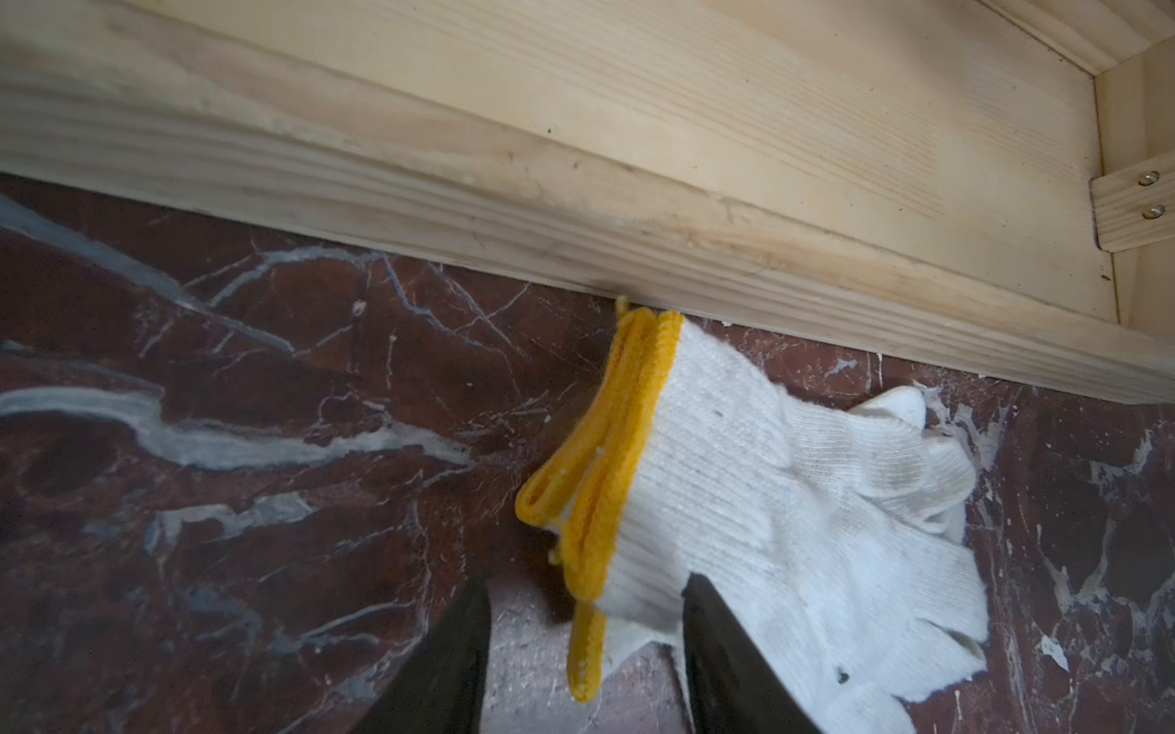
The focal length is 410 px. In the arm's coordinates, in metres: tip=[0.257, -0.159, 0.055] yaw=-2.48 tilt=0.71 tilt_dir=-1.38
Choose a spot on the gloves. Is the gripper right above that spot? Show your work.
Gloves: at (730, 483)
Spot straight below the gripper: (586, 597)
Offset right in the picture ≈ 0.044 m
Offset up in the picture ≈ 0.022 m
Picture right, in the arm's axes = (cos(yaw), sin(yaw)) = (cos(-2.48), sin(-2.48)) = (-0.789, -0.614)
Picture up, in the arm's axes = (-sin(yaw), cos(yaw)) = (0.614, -0.789)
Move = offset right · picture right + offset up · picture up = 0.044 · (-0.789, -0.614) + 0.022 · (0.614, -0.789) = (-0.021, -0.044) m
New position = tip + move = (0.257, -0.159) + (-0.021, -0.044) = (0.236, -0.203) m
Distance to move = √((-0.021)² + (-0.044)²) = 0.049 m
Lined up (within 0.02 m)? 0.049 ≥ 0.02, so no
